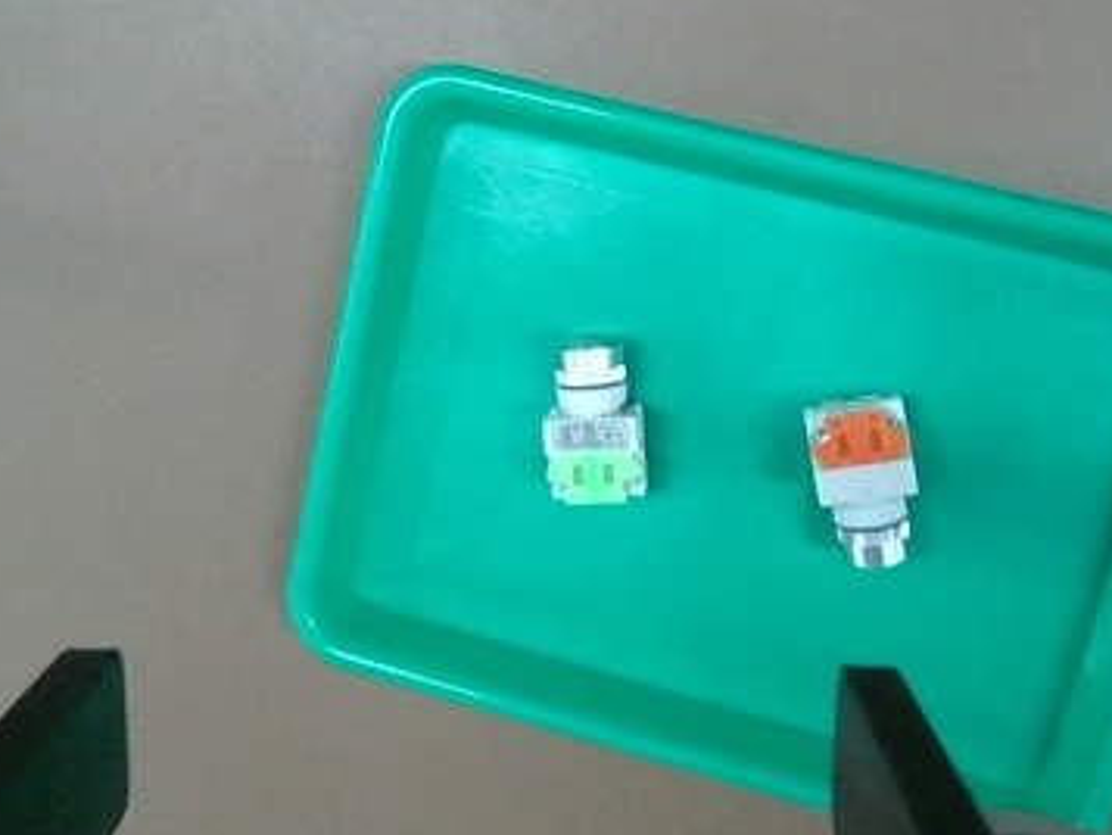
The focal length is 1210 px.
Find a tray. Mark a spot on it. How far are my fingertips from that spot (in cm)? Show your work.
Where the fingertips would meet: pixel (482, 734), depth ≈ 16.4 cm
Tray: pixel (1069, 350), depth ≈ 46.3 cm
Ahead = object depth − fingertip depth = 46.3 − 16.4 = 29.9 cm
Right of the fingertips ≈ 20.7 cm
Down from the fingertips ≈ -3.4 cm
Straight-line distance = √(ahead² + right² + down²) = √(29.9² + 20.7² + (-3.4)²) = 36.5 cm
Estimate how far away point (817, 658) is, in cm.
49.4
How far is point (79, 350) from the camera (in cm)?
52.9
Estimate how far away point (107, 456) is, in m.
0.533
